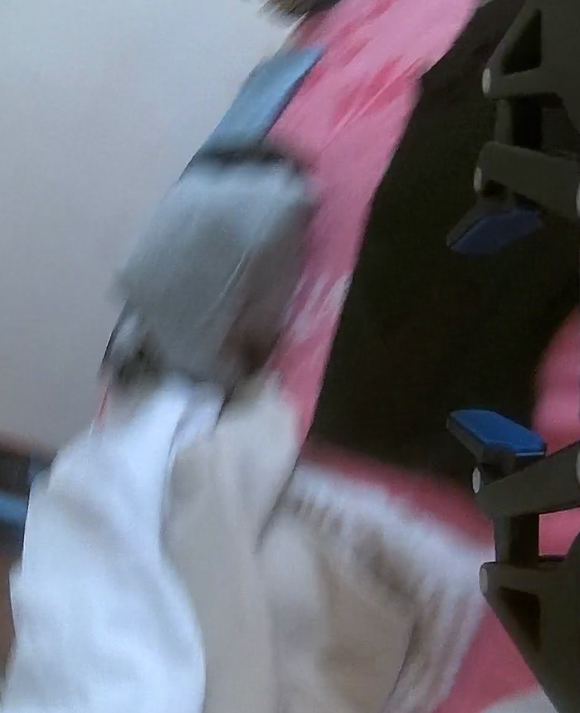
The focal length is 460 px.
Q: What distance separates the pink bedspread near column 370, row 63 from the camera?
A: 0.434 m
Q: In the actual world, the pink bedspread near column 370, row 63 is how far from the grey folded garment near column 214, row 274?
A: 0.318 m
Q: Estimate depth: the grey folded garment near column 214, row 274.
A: 0.345 m
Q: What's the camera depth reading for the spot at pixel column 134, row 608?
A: 0.209 m
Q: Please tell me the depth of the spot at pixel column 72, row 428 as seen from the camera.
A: 1.731 m
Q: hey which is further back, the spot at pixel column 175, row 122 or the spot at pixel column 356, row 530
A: the spot at pixel column 175, row 122
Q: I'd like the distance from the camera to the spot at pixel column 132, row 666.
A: 0.183 m
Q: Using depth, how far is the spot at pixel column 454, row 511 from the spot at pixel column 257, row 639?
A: 0.122 m
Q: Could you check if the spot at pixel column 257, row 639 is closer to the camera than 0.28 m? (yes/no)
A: yes
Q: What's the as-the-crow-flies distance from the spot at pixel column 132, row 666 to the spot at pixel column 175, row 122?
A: 1.570 m
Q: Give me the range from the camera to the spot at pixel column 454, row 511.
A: 0.217 m
